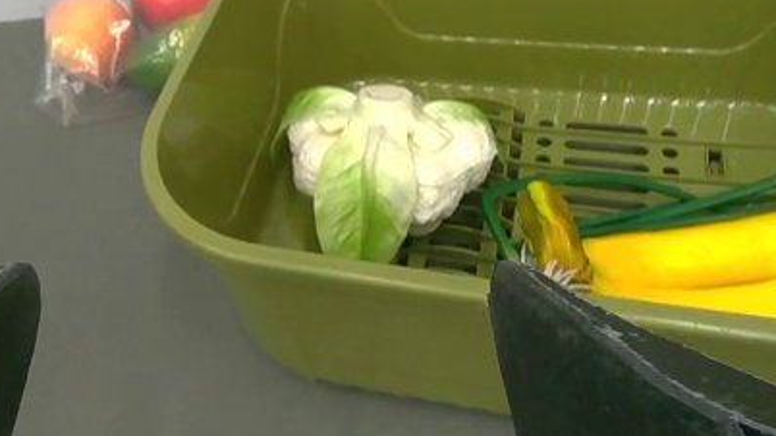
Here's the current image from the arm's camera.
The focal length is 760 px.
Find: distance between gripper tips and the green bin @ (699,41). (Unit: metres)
Roughly 0.431 m.
